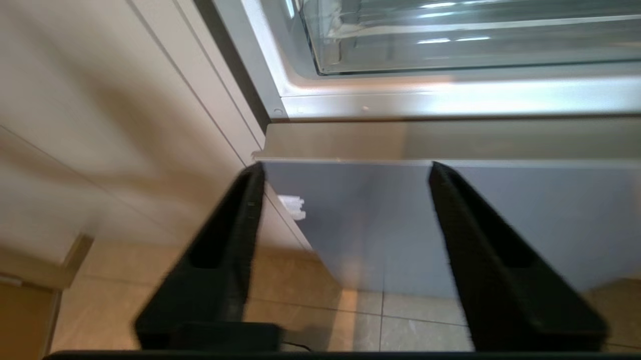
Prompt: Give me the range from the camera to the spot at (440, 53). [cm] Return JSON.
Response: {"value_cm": 34.7}

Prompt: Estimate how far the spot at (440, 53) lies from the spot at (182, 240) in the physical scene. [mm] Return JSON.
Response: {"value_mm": 989}

